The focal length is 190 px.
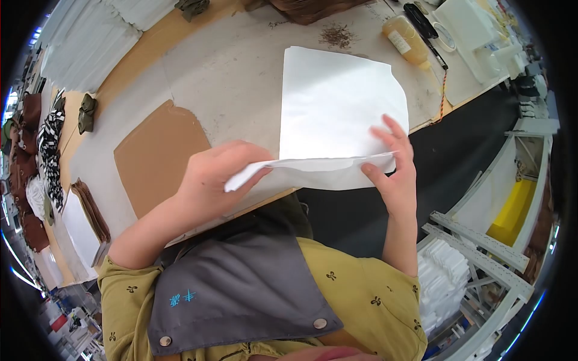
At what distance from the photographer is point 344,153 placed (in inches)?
11.08

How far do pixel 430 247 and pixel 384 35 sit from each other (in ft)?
4.072

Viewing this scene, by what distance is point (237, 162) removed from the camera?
0.557 feet

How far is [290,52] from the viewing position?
0.844 ft

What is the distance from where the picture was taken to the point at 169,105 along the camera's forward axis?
0.917ft

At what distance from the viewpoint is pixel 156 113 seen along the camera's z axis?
0.278m

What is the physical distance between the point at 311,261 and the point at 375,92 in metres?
0.289

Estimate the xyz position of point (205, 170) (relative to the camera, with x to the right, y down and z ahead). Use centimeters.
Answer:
(-7.1, -0.6, 16.1)

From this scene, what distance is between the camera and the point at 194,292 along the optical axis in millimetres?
168

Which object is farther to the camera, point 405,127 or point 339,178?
point 405,127

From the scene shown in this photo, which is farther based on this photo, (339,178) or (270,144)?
(270,144)

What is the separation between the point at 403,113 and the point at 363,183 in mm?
164

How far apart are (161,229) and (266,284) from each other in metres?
0.150

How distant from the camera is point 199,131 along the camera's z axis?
28.4 centimetres

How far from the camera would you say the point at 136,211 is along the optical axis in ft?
0.993

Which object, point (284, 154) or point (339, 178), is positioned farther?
point (284, 154)

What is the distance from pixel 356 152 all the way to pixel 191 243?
366 mm

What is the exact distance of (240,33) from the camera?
26.5 centimetres

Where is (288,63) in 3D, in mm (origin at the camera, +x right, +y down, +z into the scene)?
(10, -185, 262)

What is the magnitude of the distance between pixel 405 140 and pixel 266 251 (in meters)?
0.268

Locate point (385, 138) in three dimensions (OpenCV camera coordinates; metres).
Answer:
(0.149, -0.055, 0.237)
